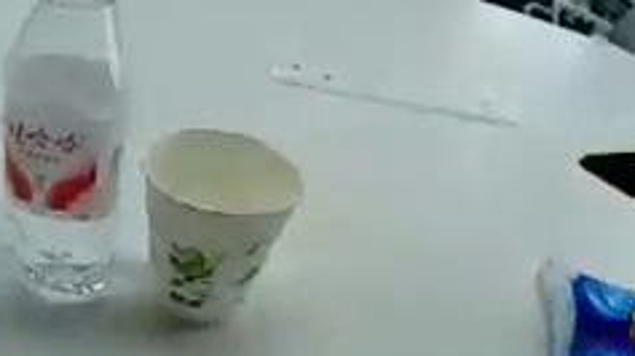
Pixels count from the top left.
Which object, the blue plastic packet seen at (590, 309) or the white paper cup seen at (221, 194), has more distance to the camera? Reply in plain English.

The more distant is the blue plastic packet.

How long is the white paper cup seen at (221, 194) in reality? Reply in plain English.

About 9.3 cm, I think.

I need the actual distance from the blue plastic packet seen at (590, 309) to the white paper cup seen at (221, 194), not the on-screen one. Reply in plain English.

Looks like 24.8 cm.

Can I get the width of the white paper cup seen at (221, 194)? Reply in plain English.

Looks like 6.0 cm.

